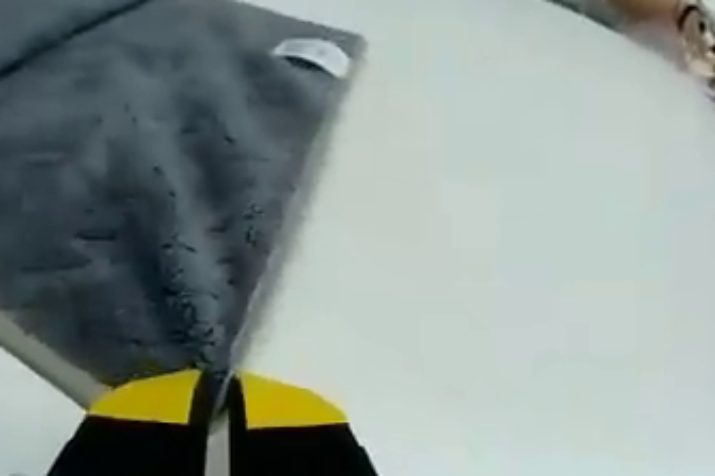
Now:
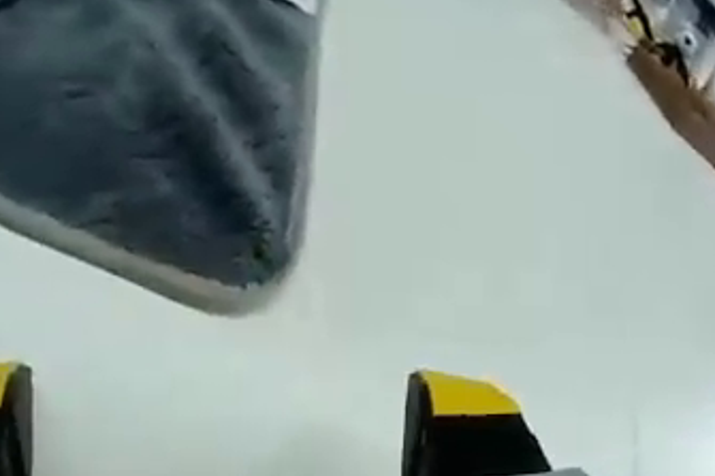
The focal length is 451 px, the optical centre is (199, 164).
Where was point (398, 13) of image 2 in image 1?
[523, 105]
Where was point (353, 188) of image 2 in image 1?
[529, 394]
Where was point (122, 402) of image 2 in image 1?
out of view
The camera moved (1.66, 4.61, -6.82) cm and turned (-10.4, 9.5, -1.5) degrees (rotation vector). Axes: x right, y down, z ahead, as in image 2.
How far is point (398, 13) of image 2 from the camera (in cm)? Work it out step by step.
Match in image 1: (523, 105)
Lens distortion: too large to triangulate
Depth ≈ 36.4 cm
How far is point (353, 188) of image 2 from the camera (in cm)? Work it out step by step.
Match in image 1: (529, 394)
Lens distortion: too large to triangulate
Depth ≈ 20.3 cm
